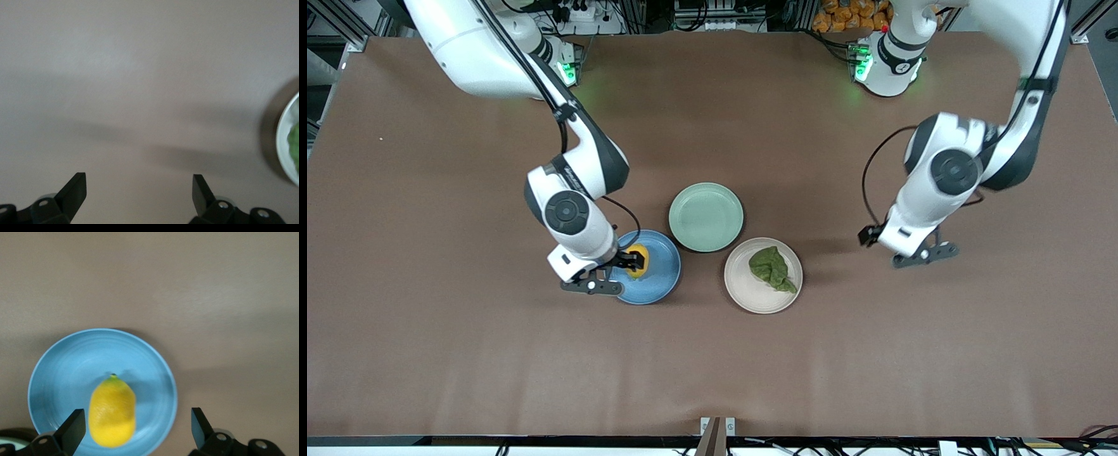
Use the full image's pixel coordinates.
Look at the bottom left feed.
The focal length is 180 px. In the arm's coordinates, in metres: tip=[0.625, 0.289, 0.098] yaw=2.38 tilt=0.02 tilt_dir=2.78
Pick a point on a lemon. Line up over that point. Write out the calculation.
Lemon: pixel (112, 411)
Spot straight below the gripper: (141, 379)
Gap right in the picture ~ -0.032 m
Gap up in the picture ~ -0.023 m
Picture right, in the arm's axes = (cos(yaw), sin(yaw)) = (cos(2.38), sin(2.38)) = (-0.724, 0.690)
Picture up, in the arm's axes = (-sin(yaw), cos(yaw)) = (-0.690, -0.724)
Move = gap right * picture right + gap up * picture up = -0.032 * (-0.724, 0.690) + (-0.023) * (-0.690, -0.724) = (0.039, -0.005) m
New position = tip + move = (0.625, 0.289) + (0.039, -0.005) = (0.664, 0.284) m
Length of the move = sqrt(0.039**2 + (-0.005)**2) = 0.039 m
Lined up before moving (within 0.02 m)? 0.039 >= 0.02, so no
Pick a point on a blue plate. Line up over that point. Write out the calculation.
Blue plate: pixel (61, 372)
Spot straight below the gripper: (141, 379)
Gap right in the picture ~ -0.110 m
Gap up in the picture ~ 0.014 m
Picture right, in the arm's axes = (cos(yaw), sin(yaw)) = (cos(2.38), sin(2.38)) = (-0.724, 0.690)
Picture up, in the arm's axes = (-sin(yaw), cos(yaw)) = (-0.690, -0.724)
Move = gap right * picture right + gap up * picture up = -0.110 * (-0.724, 0.690) + 0.014 * (-0.690, -0.724) = (0.070, -0.086) m
New position = tip + move = (0.625, 0.289) + (0.070, -0.086) = (0.695, 0.203) m
Length of the move = sqrt(0.070**2 + (-0.086)**2) = 0.111 m
Lined up before moving (within 0.02 m)? 0.111 >= 0.02, so no
